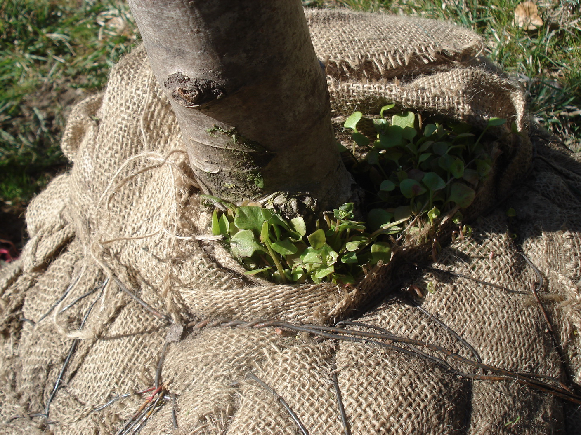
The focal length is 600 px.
**How long does the knot on trunk measure from end to end?**
2.9 cm

**I want to know how far the knot on trunk is from the camera.
[a] 13.5 cm
[b] 28.0 cm
[c] 19.5 cm**
b

